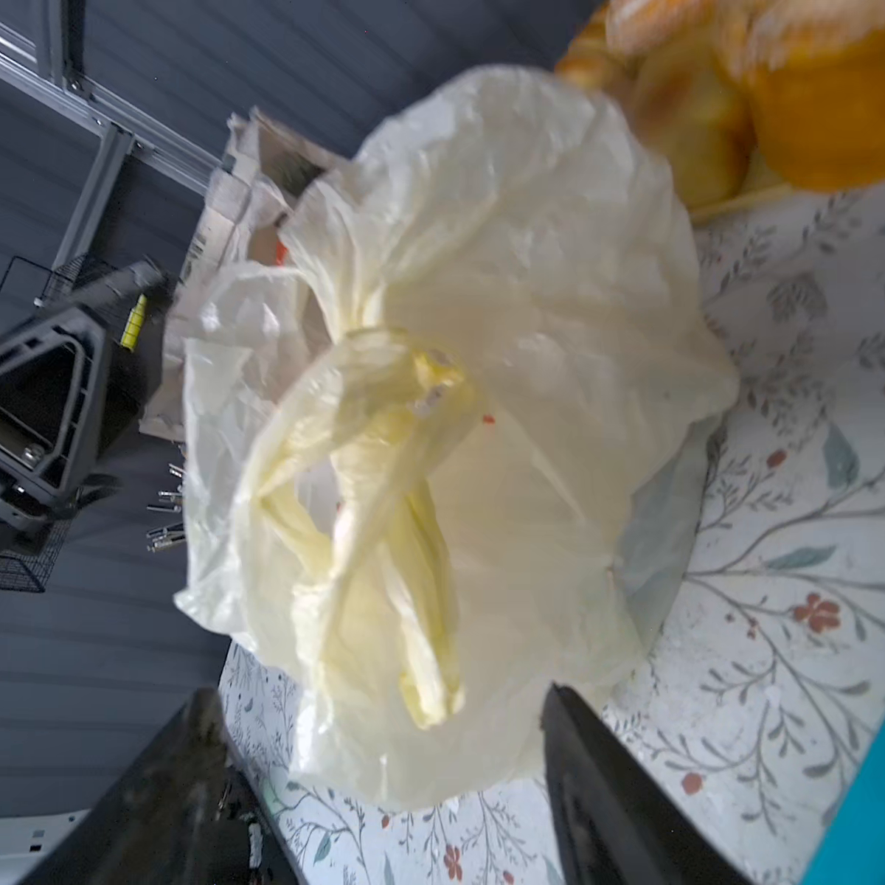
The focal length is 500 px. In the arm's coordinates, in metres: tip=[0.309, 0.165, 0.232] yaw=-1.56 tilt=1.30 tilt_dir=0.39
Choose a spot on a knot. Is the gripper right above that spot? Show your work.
Knot: pixel (394, 375)
Spot straight below the gripper: (810, 768)
Error right in the picture ~ 0.007 m (as if seen from straight overhead; perspective puts the point's pixel left of the landing spot)
Error up in the picture ~ 0.077 m
Picture right, in the arm's axes = (cos(yaw), sin(yaw)) = (cos(-1.56), sin(-1.56)) = (0.011, -1.000)
Picture up, in the arm's axes = (-sin(yaw), cos(yaw)) = (1.000, 0.011)
Move = error right * picture right + error up * picture up = 0.007 * (0.011, -1.000) + 0.077 * (1.000, 0.011) = (0.077, -0.006) m
New position = tip + move = (0.309, 0.165) + (0.077, -0.006) = (0.386, 0.159) m
Distance to move = sqrt(0.077**2 + (-0.006)**2) = 0.077 m
Lined up (within 0.02 m)? 0.077 >= 0.02, so no
